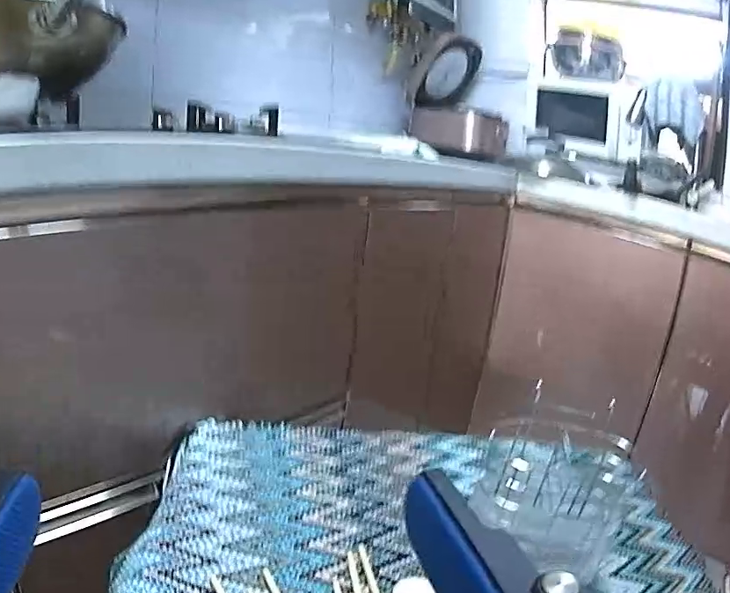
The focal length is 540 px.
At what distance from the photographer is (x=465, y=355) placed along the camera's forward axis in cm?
127.0

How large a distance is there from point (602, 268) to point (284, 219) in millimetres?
836

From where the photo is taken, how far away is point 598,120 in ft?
5.17

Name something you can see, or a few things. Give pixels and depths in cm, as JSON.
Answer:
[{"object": "glossy cabinet doors", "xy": [144, 333], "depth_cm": 53.2}, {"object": "wok", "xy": [12, 39], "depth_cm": 46.9}, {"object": "countertop", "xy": [56, 166], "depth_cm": 40.0}]

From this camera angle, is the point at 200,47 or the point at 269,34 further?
the point at 269,34

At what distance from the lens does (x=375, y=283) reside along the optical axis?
86.7 centimetres

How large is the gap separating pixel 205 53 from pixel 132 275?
84.7 cm

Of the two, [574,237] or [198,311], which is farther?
[574,237]

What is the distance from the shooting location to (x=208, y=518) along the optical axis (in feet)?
1.55

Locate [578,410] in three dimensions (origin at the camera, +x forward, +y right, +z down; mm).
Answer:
(1249, 542, 266)

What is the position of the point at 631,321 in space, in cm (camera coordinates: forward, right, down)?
(114.9, 62.7, 4.8)

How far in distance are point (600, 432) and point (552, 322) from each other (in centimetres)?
29.4

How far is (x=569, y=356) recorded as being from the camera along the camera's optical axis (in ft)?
4.11

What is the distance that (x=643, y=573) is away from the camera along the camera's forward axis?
18.25 inches

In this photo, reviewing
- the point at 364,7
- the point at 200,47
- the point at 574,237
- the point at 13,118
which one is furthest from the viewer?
the point at 364,7

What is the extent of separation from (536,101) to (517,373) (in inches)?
37.42

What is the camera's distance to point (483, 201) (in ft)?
3.74

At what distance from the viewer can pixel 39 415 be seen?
44.6 centimetres
